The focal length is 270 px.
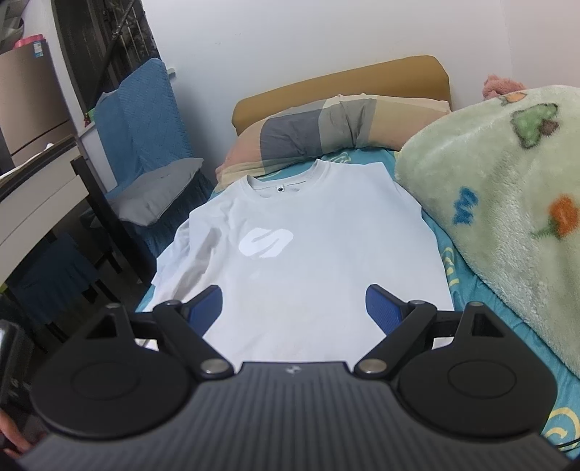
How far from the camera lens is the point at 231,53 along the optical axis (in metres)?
0.977

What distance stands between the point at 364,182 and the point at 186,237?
1.225 feet

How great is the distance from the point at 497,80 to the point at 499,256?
0.565 meters

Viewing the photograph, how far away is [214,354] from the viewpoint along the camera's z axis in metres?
0.062

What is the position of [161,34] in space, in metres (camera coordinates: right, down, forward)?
(-0.682, -0.979, 0.986)

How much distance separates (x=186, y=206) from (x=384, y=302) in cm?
104.3

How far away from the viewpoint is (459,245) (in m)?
0.303

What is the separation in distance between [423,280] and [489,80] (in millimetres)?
626

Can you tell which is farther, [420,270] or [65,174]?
[65,174]

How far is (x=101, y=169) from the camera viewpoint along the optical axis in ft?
5.101

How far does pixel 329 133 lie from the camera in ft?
2.118

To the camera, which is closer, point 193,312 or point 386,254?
point 193,312

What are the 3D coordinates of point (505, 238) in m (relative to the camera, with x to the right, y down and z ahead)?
(0.238, 0.014, 0.236)

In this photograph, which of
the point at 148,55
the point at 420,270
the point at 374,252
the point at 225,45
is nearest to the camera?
the point at 420,270

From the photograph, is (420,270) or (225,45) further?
(225,45)

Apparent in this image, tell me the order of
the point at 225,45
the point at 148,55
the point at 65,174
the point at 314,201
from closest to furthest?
1. the point at 314,201
2. the point at 65,174
3. the point at 225,45
4. the point at 148,55

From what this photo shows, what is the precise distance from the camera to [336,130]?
25.16 inches

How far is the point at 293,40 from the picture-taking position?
88.1 centimetres

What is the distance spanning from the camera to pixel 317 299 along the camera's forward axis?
31.7 centimetres

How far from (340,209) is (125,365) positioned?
408mm

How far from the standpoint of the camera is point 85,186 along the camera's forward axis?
2.244ft

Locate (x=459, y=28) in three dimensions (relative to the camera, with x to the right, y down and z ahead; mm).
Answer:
(602, -723, 643)

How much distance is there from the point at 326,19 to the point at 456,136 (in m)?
0.819
